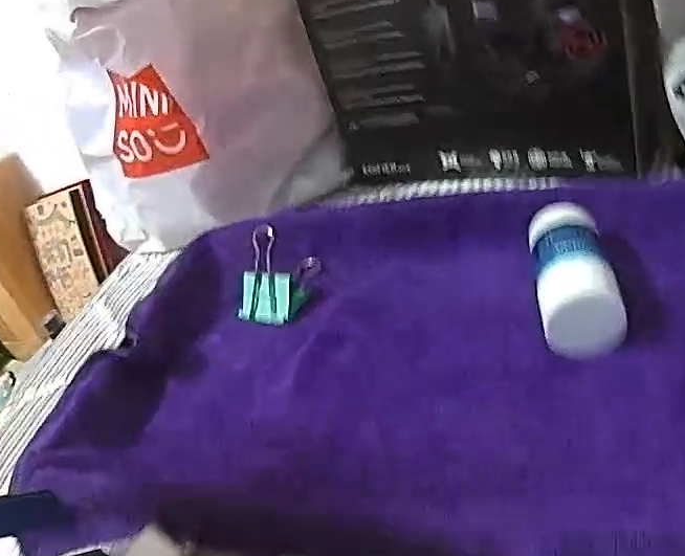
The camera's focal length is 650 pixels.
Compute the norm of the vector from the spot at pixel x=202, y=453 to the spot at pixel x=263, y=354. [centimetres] 6.8
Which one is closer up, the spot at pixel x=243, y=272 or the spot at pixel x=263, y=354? spot at pixel x=263, y=354
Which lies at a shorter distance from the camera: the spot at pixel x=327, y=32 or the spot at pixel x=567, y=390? spot at pixel x=567, y=390
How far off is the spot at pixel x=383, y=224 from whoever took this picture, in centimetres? 37.9
